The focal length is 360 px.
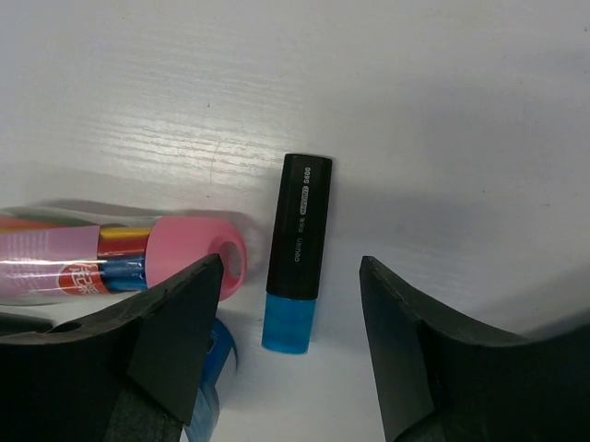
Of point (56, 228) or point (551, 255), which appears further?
point (551, 255)

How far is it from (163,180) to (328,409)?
163 millimetres

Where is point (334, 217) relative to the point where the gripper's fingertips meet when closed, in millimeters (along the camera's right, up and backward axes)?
(22, 19, -43)

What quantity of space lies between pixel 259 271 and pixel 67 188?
0.378 feet

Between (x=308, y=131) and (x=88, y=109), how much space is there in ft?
0.38

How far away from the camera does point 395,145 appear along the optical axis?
183 millimetres

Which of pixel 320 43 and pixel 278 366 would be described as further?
pixel 278 366

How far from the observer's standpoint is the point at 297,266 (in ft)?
0.60

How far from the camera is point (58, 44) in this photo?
183 mm

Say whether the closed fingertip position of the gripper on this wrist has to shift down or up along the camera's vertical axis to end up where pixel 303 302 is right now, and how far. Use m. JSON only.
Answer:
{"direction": "down", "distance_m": 0.024}

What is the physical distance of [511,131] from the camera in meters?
0.18

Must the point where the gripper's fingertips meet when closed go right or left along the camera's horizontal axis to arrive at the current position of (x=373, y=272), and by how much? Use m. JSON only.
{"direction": "right", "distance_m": 0.029}

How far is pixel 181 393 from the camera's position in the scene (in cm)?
10.1

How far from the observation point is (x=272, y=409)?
0.711ft

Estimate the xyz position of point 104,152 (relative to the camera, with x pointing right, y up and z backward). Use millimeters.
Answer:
(-106, 35, -193)

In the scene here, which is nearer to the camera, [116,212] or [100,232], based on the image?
[100,232]

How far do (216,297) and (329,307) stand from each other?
0.266 ft

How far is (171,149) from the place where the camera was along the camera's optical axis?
190 millimetres

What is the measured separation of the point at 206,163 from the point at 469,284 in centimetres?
15.5

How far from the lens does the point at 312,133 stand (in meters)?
0.18

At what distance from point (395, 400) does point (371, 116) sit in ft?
0.44

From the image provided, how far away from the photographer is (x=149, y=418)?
0.269 feet

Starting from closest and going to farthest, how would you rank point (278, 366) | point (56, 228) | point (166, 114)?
point (56, 228) → point (166, 114) → point (278, 366)

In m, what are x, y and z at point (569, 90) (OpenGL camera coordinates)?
(0.129, 0.062, -0.174)

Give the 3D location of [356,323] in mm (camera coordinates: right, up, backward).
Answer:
(30, -59, -203)

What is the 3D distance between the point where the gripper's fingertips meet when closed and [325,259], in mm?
51

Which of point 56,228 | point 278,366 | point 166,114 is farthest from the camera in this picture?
point 278,366
